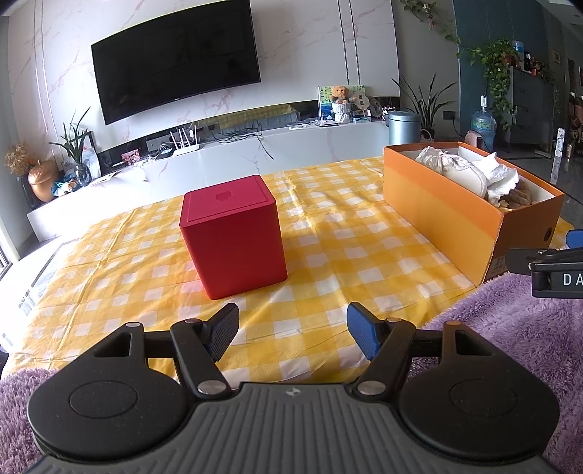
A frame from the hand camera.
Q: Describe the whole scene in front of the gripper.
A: A table with a yellow-and-white checked cloth holds a red box and an open orange box with white items inside, and fuzzy purple fabric lies in the foreground. Behind it, a long white bench runs along a pale wall with a black TV, and there are several green plants around the room. Black gripper parts fill the bottom of the view.
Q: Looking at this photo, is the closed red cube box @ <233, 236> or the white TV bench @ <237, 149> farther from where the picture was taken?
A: the white TV bench
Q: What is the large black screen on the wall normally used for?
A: It is normally used for watching shows, films or other video.
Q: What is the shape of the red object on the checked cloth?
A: Roughly a cube
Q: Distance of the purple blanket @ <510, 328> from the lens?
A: roughly 0.173 metres
